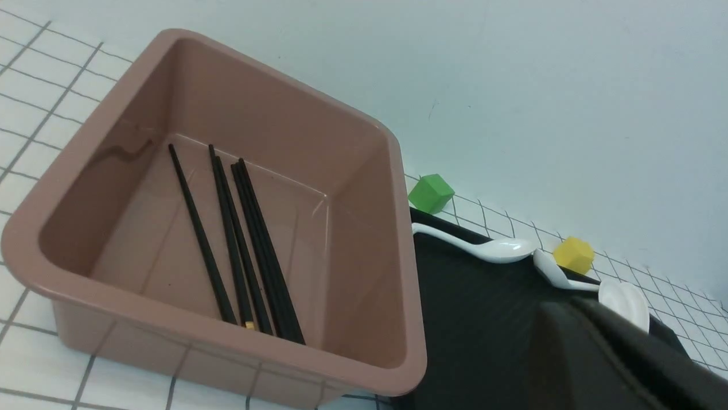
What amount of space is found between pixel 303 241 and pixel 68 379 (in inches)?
8.79

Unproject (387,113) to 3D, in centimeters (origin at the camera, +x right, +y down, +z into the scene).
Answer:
(2.8, -10.9, 62.2)

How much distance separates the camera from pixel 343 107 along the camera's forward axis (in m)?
0.487

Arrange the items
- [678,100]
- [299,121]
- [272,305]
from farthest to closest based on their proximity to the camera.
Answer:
[678,100] → [299,121] → [272,305]

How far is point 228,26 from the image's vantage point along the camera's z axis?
54.7 centimetres

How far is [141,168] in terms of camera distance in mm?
410

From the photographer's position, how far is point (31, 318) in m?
0.299

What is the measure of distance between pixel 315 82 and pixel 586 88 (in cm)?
31.9

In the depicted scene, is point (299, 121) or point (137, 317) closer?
point (137, 317)

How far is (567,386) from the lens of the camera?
0.087 metres

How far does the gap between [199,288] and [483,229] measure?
39.9 cm

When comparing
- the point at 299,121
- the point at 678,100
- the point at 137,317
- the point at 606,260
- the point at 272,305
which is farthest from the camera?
the point at 606,260

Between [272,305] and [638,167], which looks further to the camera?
[638,167]

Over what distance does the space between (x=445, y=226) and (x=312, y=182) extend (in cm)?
16.9

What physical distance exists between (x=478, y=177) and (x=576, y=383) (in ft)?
2.028

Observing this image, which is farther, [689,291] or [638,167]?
[689,291]

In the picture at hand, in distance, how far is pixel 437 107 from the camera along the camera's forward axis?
620mm

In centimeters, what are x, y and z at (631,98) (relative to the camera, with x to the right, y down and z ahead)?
(32.3, -12.8, 62.9)

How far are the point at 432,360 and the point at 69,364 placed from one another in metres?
0.264

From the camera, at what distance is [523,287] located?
23.77 inches

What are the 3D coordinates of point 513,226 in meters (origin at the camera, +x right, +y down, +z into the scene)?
(0.206, 0.030, 0.717)

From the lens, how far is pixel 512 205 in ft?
2.378

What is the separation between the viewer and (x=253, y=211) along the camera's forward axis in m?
0.458
